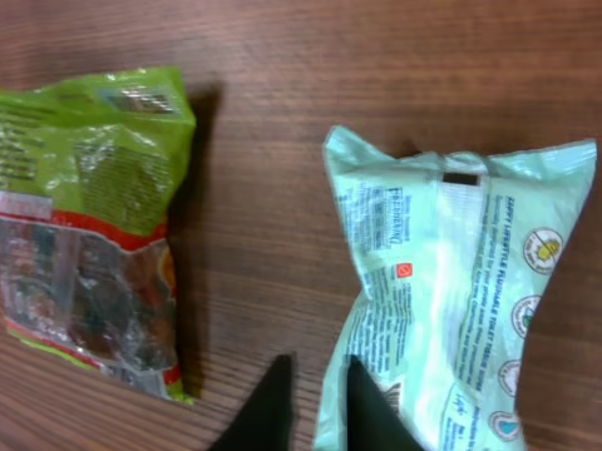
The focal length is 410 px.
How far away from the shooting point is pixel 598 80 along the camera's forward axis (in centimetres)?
12.4

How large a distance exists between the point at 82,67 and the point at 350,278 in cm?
18.0

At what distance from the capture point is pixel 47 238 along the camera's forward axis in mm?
217

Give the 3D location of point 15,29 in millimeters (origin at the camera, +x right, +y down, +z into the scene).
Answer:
(-163, -112, 237)

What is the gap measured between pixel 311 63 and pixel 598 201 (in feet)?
0.380

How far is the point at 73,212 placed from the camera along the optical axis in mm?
208

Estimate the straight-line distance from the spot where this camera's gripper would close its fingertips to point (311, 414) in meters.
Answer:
0.116

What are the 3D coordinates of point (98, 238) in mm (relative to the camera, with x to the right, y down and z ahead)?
(-98, 6, 200)

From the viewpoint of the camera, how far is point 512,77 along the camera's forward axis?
0.134 metres

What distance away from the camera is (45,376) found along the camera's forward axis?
11.47 inches

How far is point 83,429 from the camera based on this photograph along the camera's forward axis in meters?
0.284

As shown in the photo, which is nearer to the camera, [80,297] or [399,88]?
[399,88]

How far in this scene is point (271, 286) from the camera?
0.193 meters

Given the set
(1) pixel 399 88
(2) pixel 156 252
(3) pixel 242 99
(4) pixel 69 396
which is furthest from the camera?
(4) pixel 69 396

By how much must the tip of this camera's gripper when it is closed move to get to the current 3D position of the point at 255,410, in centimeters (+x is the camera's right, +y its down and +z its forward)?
(-1.1, -0.4, -2.8)

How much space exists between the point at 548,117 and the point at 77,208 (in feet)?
0.689

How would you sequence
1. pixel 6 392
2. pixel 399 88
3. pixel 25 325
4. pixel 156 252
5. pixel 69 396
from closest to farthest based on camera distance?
1. pixel 399 88
2. pixel 156 252
3. pixel 25 325
4. pixel 69 396
5. pixel 6 392

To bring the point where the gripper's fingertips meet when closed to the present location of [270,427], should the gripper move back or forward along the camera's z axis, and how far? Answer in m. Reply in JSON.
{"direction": "back", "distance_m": 0.033}

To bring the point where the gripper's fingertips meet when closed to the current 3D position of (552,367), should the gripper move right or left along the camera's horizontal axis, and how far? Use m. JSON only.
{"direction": "right", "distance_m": 0.089}

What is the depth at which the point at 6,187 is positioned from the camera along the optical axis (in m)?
0.227

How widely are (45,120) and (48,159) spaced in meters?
0.019

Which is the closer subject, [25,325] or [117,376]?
[117,376]

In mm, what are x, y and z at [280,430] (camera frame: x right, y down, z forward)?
(-3, 34, 67)

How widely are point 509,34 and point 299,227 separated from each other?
108 mm

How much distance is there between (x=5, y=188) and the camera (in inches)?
8.95

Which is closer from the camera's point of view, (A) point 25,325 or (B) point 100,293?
(B) point 100,293

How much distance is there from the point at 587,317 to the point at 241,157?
0.494ft
